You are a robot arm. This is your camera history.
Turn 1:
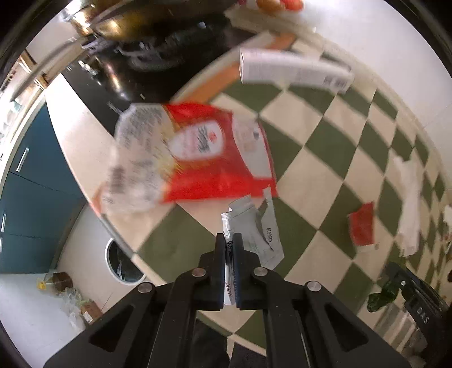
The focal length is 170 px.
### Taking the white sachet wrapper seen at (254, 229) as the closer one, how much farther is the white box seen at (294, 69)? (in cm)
8.0 centimeters

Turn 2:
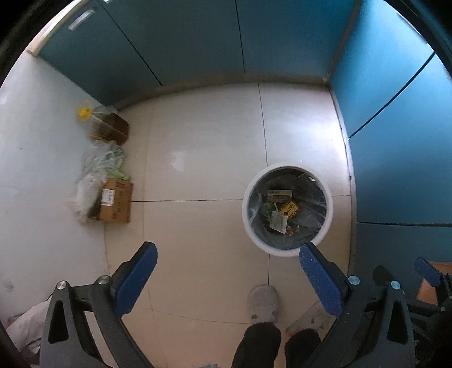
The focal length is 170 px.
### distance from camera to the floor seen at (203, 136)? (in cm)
74.9 centimeters

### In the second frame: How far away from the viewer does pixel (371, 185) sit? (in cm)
42.1 centimeters

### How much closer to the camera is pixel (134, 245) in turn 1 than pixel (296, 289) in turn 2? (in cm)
41.7 centimeters

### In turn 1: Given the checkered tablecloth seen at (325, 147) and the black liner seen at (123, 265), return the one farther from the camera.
the black liner

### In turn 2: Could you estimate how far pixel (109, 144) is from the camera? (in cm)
67.1 centimeters

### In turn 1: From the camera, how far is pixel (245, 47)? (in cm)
28.6 centimeters

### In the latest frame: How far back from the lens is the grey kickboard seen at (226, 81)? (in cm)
71.7 centimeters

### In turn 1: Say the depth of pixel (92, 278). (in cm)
84.3 centimeters

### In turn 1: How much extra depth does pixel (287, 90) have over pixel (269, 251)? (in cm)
10.9 centimeters

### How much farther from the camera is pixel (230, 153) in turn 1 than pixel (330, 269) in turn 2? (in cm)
14.4 centimeters

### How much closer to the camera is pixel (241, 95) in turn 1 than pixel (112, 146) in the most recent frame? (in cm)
43.4 centimeters

